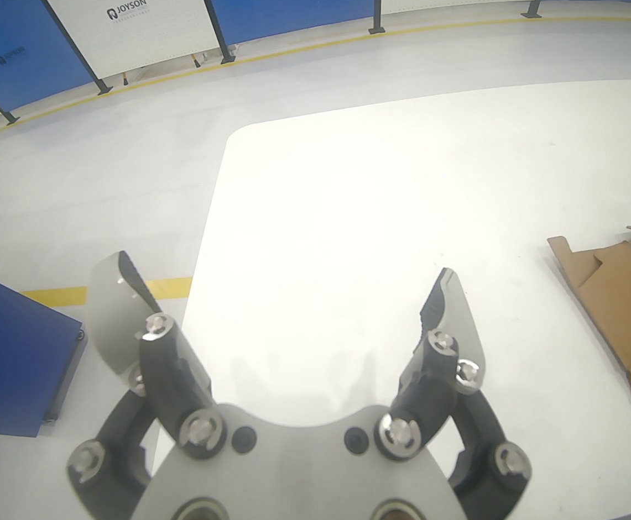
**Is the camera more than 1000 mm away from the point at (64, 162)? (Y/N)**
Y

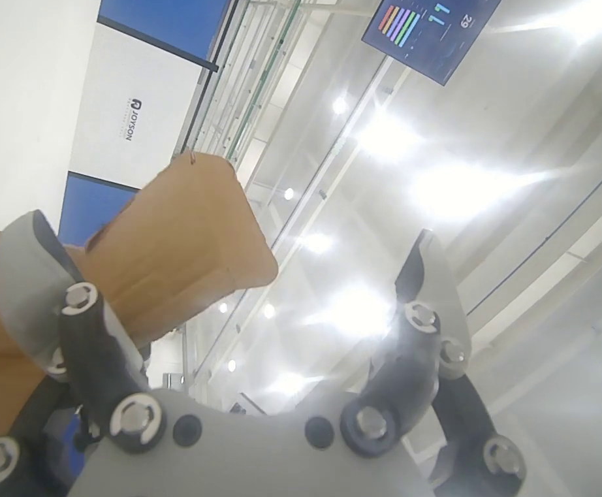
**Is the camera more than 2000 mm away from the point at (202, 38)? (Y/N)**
Y

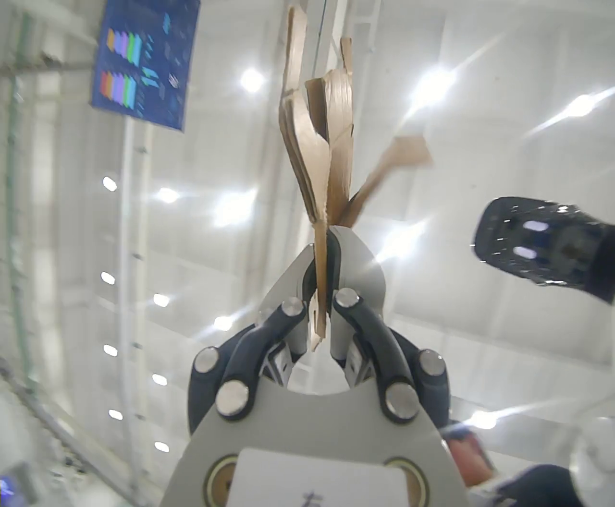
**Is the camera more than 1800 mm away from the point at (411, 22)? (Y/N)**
Y

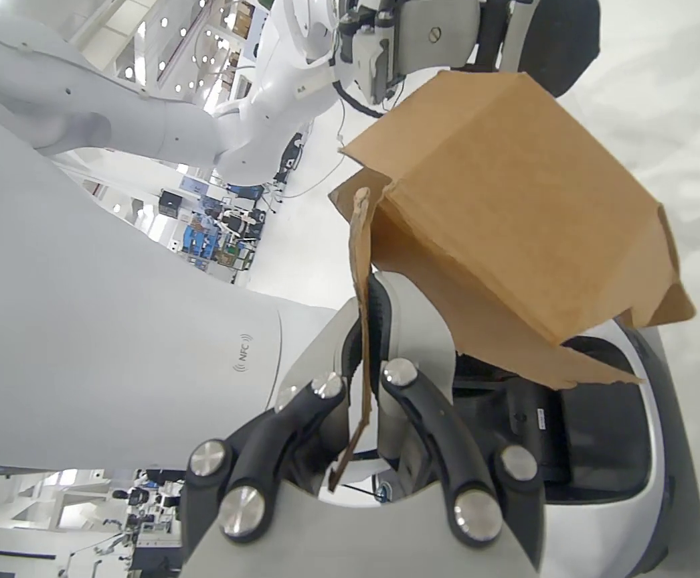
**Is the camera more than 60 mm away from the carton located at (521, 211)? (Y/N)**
Y

